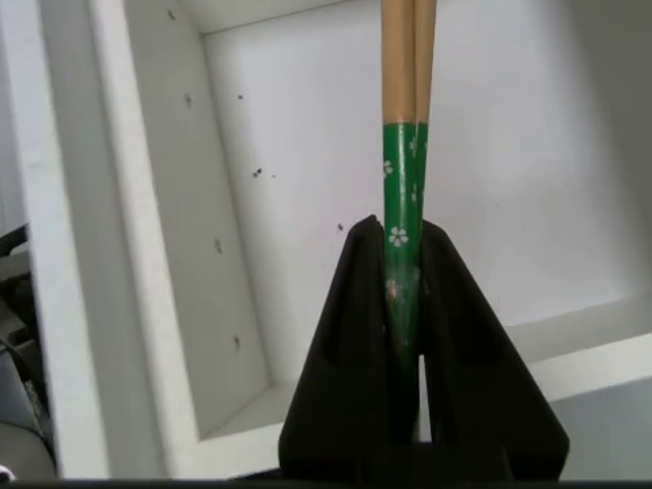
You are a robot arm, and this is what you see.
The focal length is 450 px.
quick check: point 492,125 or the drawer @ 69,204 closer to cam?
drawer @ 69,204
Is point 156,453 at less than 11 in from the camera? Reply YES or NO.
YES.
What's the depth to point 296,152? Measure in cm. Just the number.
34.8
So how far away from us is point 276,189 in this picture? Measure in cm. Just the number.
34.6
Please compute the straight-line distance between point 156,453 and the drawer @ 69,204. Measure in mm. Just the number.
111
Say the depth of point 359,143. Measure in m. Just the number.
0.342
